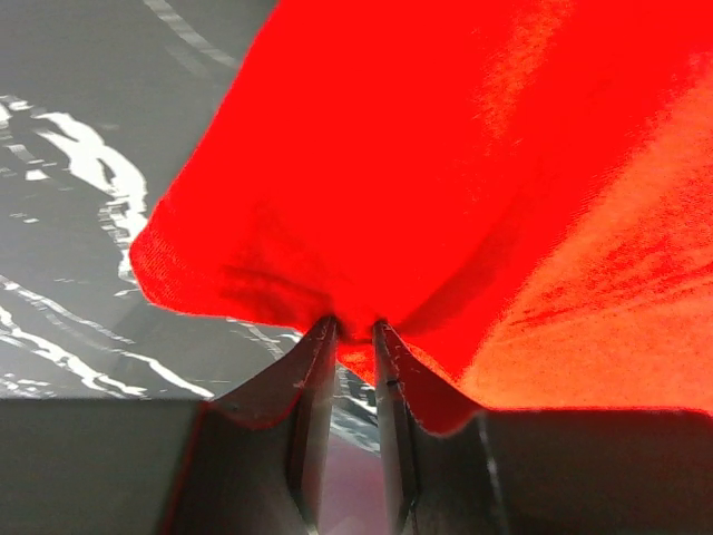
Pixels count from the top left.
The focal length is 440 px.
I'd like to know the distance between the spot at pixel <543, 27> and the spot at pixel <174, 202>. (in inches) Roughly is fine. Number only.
4
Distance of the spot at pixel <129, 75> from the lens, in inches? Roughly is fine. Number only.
4
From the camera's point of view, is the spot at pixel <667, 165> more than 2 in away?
yes
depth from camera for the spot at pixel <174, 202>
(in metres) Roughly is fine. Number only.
0.12
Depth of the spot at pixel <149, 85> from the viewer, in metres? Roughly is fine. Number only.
0.10
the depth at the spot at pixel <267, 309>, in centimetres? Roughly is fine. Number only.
14
